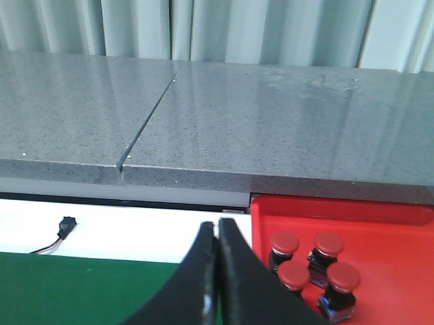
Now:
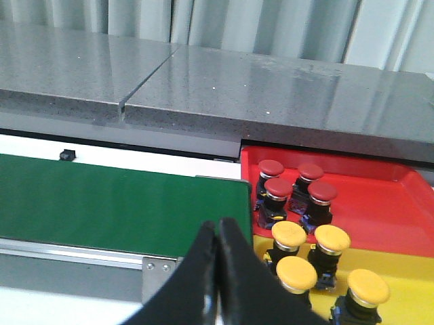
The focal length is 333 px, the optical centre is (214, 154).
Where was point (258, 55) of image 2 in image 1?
[265, 66]
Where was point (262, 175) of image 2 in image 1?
[274, 249]
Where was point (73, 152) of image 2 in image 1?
[73, 219]
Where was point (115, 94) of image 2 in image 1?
[112, 151]
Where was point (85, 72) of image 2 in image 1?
[82, 119]
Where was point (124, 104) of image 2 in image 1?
[122, 165]
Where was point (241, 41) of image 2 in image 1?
[246, 52]
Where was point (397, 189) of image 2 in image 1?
[426, 237]
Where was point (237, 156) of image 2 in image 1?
[247, 205]
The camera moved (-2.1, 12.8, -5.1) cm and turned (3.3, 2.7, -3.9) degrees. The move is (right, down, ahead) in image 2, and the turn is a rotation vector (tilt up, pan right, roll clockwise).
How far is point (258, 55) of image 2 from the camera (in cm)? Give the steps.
Same point in image 1: (265, 66)
Lens distortion: small
With the camera's turn undone = (265, 66) rotated by (-3.3, -2.7, 3.9) degrees = (254, 90)
Parallax in y = 90 - 55 = 35 px
Pixels from centre = 90 - 154 = -64 px
Depth = (focal length * move down - pixels from centre * move ahead) / parallax = (333 * 12.8 - (-64) * (-5.1)) / 35 = (4262.4 - 326.4) / 35 = 3936 / 35 = 112.5 cm
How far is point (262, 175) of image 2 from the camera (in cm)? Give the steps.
Same point in image 1: (274, 249)
Lens distortion: small
With the camera's turn undone = (274, 249) rotated by (-3.3, -2.7, 3.9) degrees = (252, 273)
Parallax in y = 273 - 175 = 98 px
Pixels from centre = 273 - 154 = 119 px
Depth = (focal length * move down - pixels from centre * move ahead) / parallax = (333 * 12.8 - 119 * (-5.1)) / 98 = (4262.4 - (-606.9)) / 98 = 4869.3 / 98 = 49.7 cm
